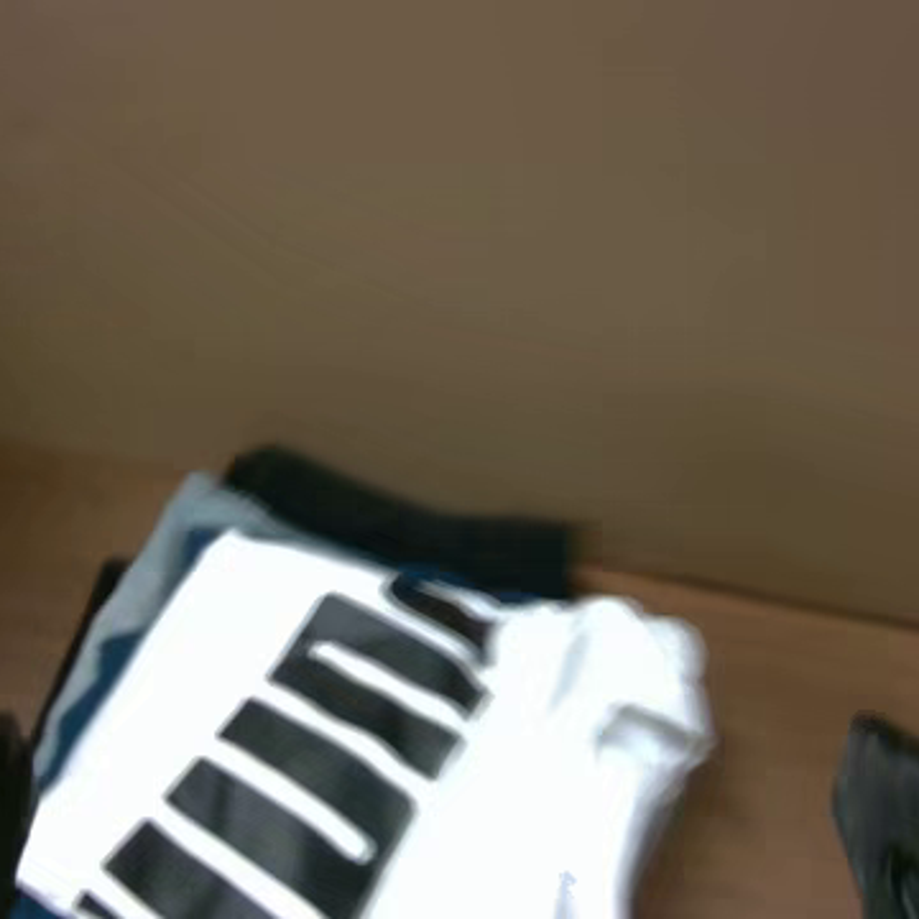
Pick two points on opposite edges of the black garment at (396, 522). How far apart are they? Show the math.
Actual size ~ 21.4 cm
Endpoints: (225, 476), (570, 570)
Apparent size = sqrt((570 - 225)**2 + (570 - 476)**2) = 358 px
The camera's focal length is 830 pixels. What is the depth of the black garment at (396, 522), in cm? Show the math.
Depth = focal length * actual size / apparent size = 830 * 21.4 / 358 = 49.6 cm
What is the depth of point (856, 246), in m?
0.314
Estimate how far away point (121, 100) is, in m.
0.341
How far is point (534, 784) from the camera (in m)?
0.305
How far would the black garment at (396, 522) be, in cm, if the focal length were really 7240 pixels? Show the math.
Depth = focal length * actual size / apparent size = 7240 * 21.4 / 358 = 432.8 cm
